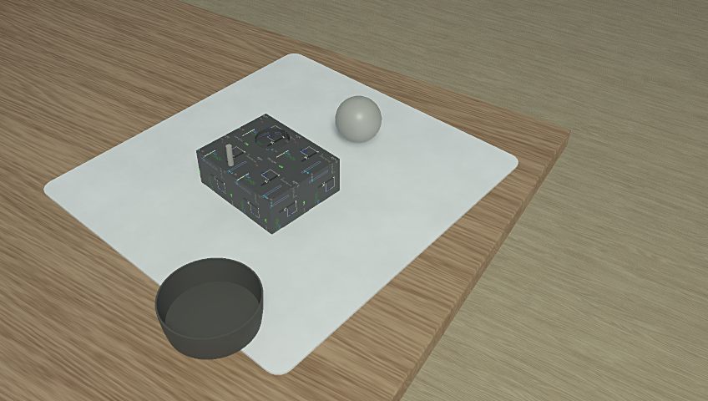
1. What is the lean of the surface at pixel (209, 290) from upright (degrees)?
90
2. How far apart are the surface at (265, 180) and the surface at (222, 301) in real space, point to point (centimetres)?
13.9
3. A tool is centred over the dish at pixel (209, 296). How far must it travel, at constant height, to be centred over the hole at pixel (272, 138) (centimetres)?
22.5
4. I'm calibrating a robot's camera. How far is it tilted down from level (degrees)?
42
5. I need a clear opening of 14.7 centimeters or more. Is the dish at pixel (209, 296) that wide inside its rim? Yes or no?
No
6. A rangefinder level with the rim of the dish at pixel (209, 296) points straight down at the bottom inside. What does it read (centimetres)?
2.9
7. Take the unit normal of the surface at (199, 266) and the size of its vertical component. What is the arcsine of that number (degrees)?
4
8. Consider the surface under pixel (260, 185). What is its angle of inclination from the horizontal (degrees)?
0
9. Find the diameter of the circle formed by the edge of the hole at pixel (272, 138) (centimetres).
4.0
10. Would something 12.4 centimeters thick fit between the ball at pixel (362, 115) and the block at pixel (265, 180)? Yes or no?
No
